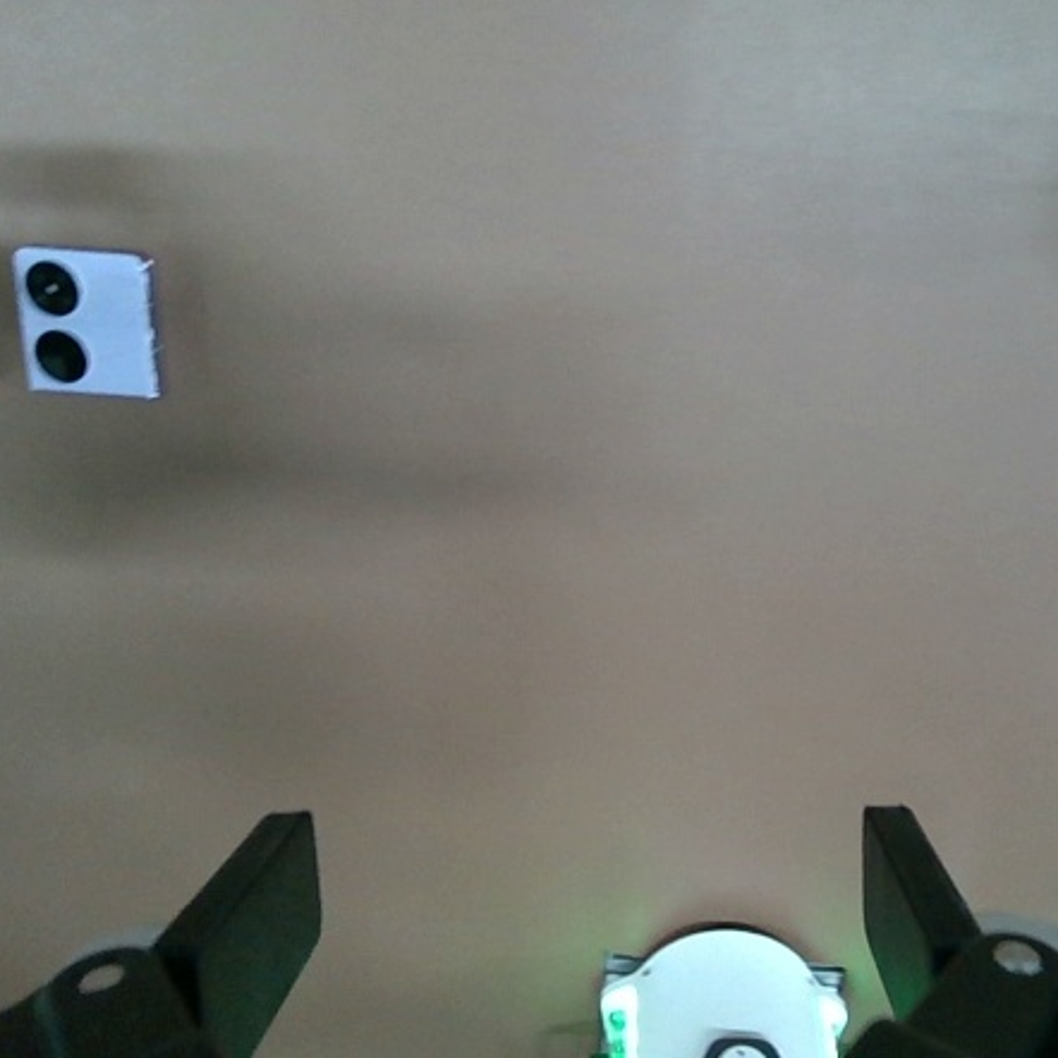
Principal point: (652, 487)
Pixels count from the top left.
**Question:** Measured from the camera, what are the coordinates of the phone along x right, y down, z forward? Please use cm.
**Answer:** [-33.0, -9.5, 53.7]

